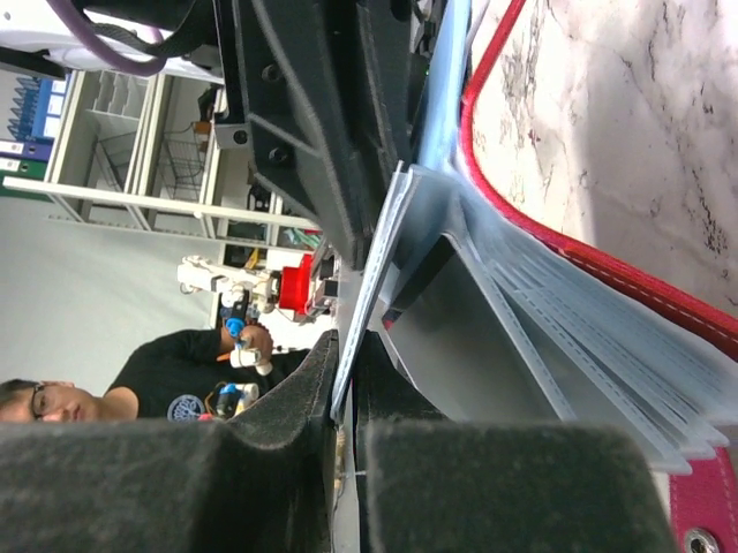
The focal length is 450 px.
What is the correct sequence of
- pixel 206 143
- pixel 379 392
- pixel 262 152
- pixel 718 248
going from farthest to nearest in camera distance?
pixel 206 143, pixel 262 152, pixel 718 248, pixel 379 392

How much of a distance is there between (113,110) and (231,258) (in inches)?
36.43

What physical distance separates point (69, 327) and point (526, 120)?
2.703 meters

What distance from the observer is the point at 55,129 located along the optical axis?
200.1 centimetres

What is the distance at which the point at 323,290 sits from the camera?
2.791 ft

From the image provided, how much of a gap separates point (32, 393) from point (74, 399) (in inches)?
3.28

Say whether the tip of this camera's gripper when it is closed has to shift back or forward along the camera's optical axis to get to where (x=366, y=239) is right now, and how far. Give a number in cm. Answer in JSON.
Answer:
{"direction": "back", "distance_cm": 1.9}

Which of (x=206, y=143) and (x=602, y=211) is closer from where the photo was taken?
(x=602, y=211)

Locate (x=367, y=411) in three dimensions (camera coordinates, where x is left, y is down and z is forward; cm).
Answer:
(0.1, 2.4, 8.1)

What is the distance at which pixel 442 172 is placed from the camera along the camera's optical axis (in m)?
0.101

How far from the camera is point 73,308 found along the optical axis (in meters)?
2.366

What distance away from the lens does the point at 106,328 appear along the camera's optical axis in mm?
2391

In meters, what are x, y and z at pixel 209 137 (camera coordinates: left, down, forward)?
(0.784, -0.683, 2.158)

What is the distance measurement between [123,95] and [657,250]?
2.561 meters

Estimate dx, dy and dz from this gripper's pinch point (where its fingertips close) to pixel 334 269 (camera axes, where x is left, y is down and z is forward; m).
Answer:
(0.070, -0.041, 0.768)

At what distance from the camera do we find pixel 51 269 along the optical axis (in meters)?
2.363

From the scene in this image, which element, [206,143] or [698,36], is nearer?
[698,36]

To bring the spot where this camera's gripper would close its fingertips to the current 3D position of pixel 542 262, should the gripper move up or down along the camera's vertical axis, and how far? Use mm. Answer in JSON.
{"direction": "up", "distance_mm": 23}

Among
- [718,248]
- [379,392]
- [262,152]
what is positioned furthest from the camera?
[262,152]

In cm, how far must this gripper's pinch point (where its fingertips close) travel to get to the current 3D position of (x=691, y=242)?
11.7

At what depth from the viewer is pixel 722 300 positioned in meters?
0.137

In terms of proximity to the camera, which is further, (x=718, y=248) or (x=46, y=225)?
(x=46, y=225)

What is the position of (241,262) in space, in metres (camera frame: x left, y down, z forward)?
(0.749, -0.101, 2.584)

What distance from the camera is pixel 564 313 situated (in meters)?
0.095

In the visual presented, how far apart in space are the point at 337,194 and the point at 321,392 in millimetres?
64

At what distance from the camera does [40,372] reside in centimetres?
229.4

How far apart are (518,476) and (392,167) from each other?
109 mm
